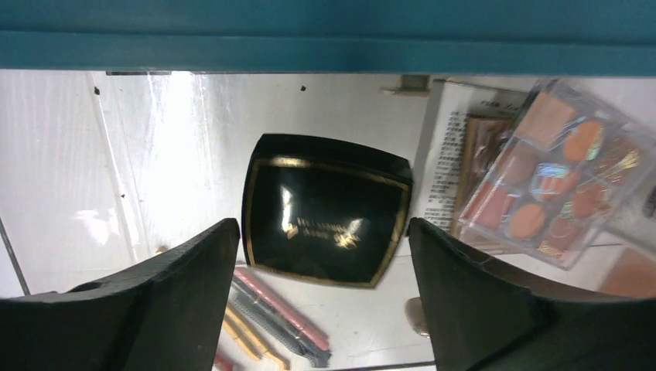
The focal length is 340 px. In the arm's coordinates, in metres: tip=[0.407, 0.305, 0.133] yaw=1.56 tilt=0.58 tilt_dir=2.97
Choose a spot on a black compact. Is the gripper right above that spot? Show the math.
Black compact: at (326, 210)
Spot straight below the gripper: (322, 224)
Offset right in the picture ~ 0.000 m
Offset up in the picture ~ 0.013 m
Picture right, in the arm's axes = (cos(yaw), sin(yaw)) = (cos(1.56), sin(1.56)) = (0.011, 1.000)
Picture up, in the arm's axes = (-sin(yaw), cos(yaw)) = (-1.000, 0.011)
Move = offset right * picture right + offset up * picture up = 0.000 * (0.011, 1.000) + 0.013 * (-1.000, 0.011) = (-0.013, 0.000) m
Goal = tip + move = (0.407, 0.305) + (-0.013, 0.000) = (0.394, 0.305) m
Distance to move = sqrt((-0.013)**2 + 0.000**2) = 0.013 m
Lined up (within 0.02 m)? 0.013 < 0.02, so yes
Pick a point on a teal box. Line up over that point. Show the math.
Teal box: at (309, 31)
Spot straight below the gripper: (322, 224)
Offset right in the picture ~ -0.008 m
Offset up in the picture ~ 0.073 m
Picture right, in the arm's axes = (cos(yaw), sin(yaw)) = (cos(1.56), sin(1.56)) = (0.011, 1.000)
Picture up, in the arm's axes = (-sin(yaw), cos(yaw)) = (-1.000, 0.011)
Move = offset right * picture right + offset up * picture up = -0.008 * (0.011, 1.000) + 0.073 * (-1.000, 0.011) = (-0.073, -0.007) m
Goal = tip + move = (0.407, 0.305) + (-0.073, -0.007) = (0.334, 0.298) m
Distance to move = sqrt((-0.073)**2 + (-0.007)**2) = 0.073 m
Lined up already (within 0.02 m)? 0.073 >= 0.02, so no
